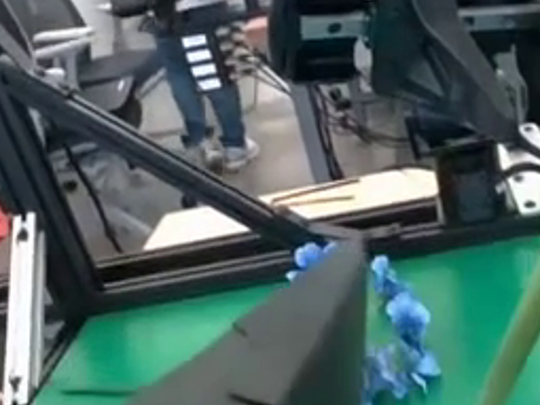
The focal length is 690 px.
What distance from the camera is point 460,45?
260 millimetres

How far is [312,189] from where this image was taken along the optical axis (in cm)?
74.3

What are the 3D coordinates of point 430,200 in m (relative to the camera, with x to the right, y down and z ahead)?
(0.151, -0.002, 0.624)

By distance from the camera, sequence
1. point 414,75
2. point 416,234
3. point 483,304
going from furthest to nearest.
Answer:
point 416,234 > point 483,304 > point 414,75

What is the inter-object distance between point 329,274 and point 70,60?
3.073 meters

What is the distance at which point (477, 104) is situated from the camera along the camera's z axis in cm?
25.4

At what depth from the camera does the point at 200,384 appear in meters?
0.065

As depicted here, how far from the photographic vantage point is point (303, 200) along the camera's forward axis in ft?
2.396

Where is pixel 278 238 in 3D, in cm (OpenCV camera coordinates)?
(1.0, 3.0, 59.5)

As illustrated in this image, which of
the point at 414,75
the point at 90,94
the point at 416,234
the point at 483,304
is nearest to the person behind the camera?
the point at 414,75

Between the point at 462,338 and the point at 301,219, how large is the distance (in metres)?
0.187

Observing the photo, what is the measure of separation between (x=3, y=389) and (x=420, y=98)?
1.438 feet

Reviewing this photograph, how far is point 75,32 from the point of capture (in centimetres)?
313.0

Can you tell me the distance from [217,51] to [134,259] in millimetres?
1381

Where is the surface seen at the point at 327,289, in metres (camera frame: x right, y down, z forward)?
(0.007, 0.010, 0.083)

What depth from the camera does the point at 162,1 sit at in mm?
1946

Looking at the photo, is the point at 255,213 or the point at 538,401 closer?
the point at 538,401

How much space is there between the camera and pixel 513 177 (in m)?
0.573

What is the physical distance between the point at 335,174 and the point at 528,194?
4.781 feet

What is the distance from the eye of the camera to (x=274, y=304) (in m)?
0.081

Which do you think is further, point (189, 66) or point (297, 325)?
point (189, 66)

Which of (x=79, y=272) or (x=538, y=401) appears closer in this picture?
(x=538, y=401)
